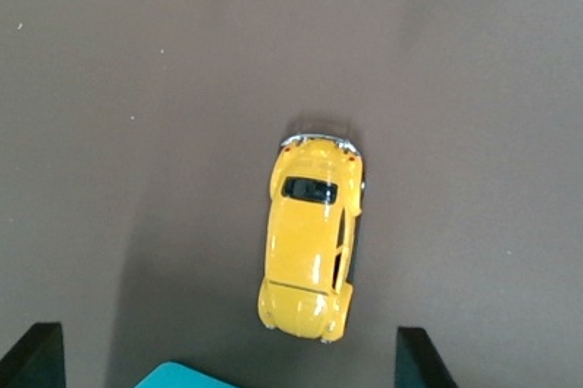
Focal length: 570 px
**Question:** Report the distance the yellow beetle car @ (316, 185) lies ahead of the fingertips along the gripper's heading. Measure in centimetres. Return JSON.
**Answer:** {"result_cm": 10.8}

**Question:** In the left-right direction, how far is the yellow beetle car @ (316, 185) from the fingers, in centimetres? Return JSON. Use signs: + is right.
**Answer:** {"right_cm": 3.3}

